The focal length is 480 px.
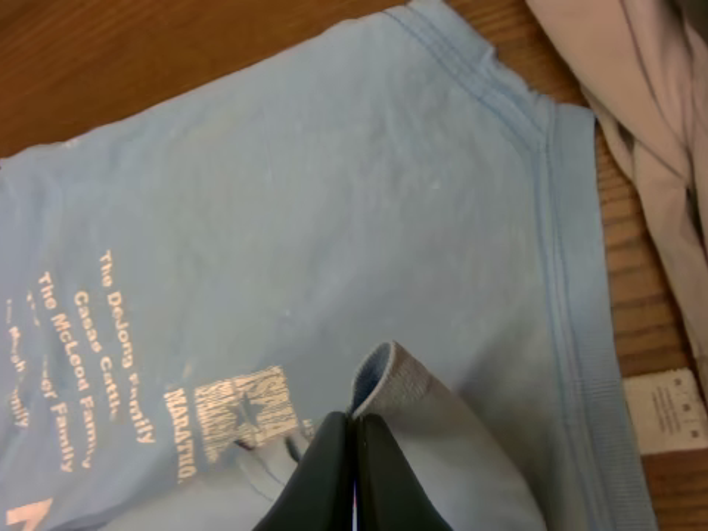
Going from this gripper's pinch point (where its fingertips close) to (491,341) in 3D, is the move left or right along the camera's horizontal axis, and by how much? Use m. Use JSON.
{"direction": "right", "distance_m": 0.056}

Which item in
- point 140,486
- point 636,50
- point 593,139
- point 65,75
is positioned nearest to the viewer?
point 636,50

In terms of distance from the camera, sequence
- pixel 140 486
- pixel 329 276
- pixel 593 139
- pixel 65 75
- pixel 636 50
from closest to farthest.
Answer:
pixel 636 50
pixel 593 139
pixel 329 276
pixel 140 486
pixel 65 75

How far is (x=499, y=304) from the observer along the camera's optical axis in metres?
0.193

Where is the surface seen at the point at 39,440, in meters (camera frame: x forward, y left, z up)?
(0.276, 0.183, -0.102)

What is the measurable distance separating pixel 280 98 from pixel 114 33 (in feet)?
0.475

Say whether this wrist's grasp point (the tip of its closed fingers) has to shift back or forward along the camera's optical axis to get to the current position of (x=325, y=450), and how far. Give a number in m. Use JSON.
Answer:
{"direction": "back", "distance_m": 0.020}

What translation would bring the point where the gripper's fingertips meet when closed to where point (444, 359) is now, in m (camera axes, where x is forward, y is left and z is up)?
(0.103, -0.038, -0.004)

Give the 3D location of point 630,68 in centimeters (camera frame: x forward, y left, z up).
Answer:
(16.2, -9.5, 6.7)

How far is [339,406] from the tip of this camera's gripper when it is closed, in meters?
0.120

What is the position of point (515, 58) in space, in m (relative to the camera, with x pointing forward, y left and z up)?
(0.207, -0.070, 0.090)

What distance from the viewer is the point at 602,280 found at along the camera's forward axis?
7.12 inches

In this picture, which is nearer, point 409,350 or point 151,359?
point 409,350

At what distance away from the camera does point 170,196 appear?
267 mm

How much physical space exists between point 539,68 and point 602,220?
7.1 centimetres

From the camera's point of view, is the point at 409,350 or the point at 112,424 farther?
the point at 112,424

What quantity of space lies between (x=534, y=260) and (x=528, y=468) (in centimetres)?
8.0

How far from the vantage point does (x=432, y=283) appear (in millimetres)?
205

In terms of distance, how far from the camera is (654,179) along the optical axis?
6.42 inches

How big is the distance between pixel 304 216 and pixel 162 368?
11.0cm

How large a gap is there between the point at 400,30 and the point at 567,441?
195 millimetres

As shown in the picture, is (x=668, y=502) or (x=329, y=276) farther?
(x=329, y=276)

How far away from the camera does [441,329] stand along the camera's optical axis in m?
0.201

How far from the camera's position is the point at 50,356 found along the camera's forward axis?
0.282 meters

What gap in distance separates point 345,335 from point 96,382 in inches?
6.02

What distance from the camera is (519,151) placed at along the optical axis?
0.656 feet

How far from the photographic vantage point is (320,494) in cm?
6.2
